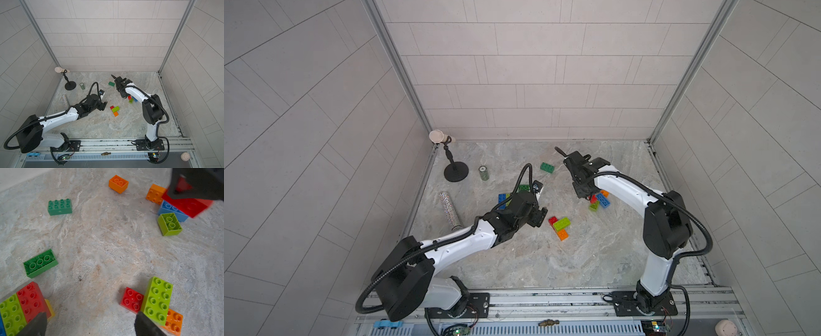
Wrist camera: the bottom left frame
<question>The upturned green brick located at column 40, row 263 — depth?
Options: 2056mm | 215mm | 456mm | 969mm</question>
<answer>215mm</answer>
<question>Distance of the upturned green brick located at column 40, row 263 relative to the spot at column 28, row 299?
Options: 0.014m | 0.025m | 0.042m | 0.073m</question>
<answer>0.073m</answer>
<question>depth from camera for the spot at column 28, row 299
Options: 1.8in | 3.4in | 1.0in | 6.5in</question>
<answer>6.5in</answer>
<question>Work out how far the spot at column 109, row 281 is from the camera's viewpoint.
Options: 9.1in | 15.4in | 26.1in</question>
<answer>9.1in</answer>
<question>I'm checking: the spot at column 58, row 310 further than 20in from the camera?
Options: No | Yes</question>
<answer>No</answer>
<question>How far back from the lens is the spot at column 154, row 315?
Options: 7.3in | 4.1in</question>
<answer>7.3in</answer>
